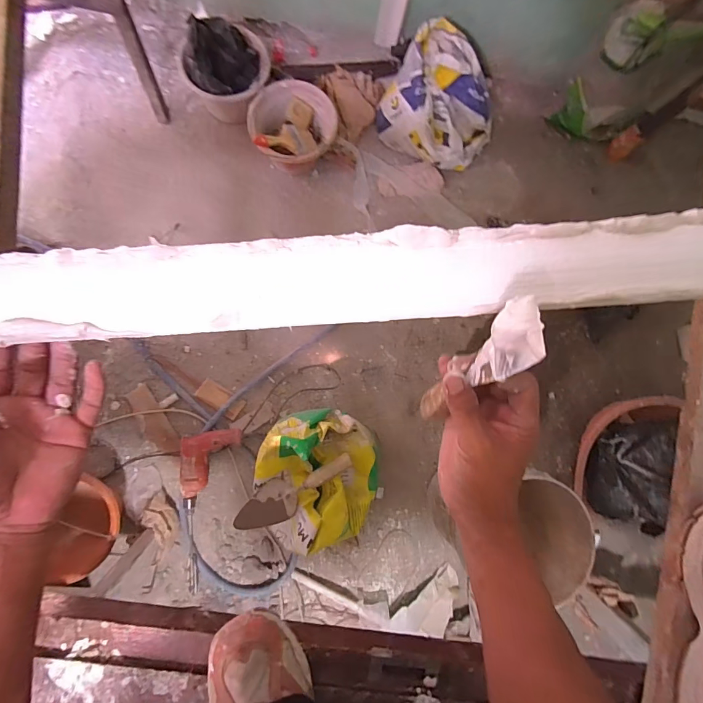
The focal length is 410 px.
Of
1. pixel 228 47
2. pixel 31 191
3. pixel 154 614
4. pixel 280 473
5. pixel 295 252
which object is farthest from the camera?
pixel 31 191

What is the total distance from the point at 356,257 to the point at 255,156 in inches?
45.71

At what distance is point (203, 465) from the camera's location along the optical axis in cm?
114.8

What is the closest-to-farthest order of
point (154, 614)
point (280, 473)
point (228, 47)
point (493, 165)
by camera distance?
point (154, 614)
point (280, 473)
point (228, 47)
point (493, 165)

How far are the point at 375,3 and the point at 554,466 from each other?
156.4 cm

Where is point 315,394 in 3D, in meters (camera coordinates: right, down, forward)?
(-0.112, 0.135, 1.259)

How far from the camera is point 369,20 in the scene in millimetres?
1286

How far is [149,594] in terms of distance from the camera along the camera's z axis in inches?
45.04

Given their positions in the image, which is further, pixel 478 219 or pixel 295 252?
pixel 478 219

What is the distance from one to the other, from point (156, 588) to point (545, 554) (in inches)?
42.30

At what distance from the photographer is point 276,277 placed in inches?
12.34

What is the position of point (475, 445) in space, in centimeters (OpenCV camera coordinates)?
(10.1, 7.7, 33.1)

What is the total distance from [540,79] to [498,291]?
1514 mm

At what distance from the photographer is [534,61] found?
4.549 ft

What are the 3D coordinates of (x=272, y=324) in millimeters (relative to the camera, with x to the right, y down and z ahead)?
(-61, -21, 314)

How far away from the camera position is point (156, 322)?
0.310 meters

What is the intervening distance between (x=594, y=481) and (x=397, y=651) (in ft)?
3.452

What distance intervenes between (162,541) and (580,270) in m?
1.166

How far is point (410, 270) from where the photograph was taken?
0.321 m

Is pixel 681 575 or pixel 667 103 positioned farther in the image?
pixel 667 103

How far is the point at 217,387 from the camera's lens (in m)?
1.210

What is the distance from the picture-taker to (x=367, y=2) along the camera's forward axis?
4.095 ft

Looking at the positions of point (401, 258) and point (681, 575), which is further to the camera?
point (681, 575)
